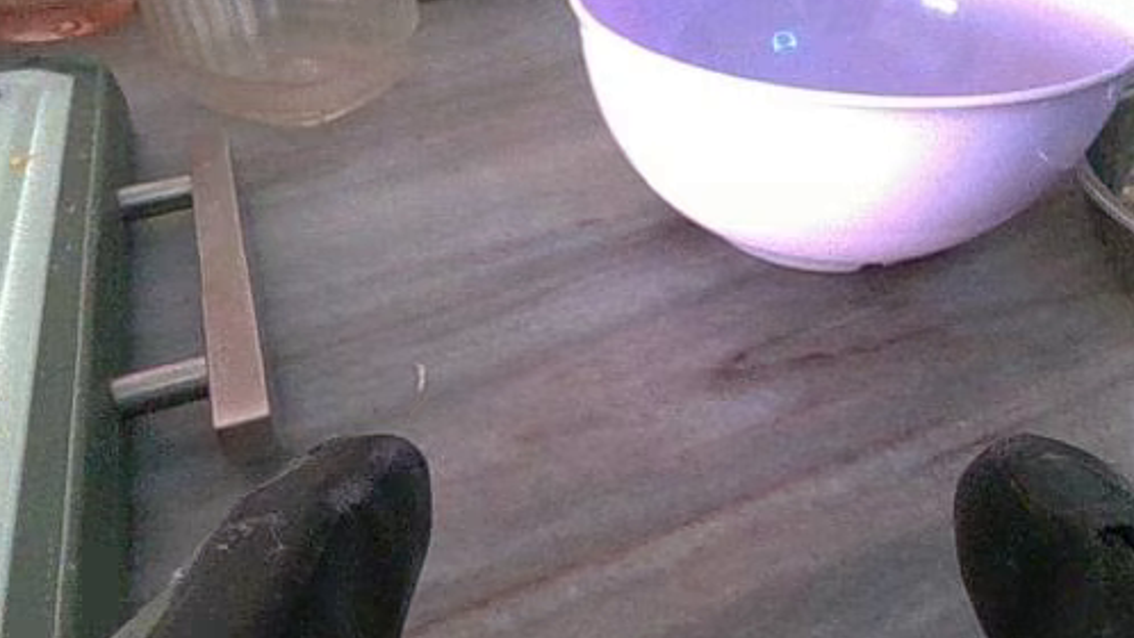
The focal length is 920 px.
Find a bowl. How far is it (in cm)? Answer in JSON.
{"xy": [909, 39], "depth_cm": 27.1}
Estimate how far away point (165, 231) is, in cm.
24.7
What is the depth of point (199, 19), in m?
0.287
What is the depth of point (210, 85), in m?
0.305
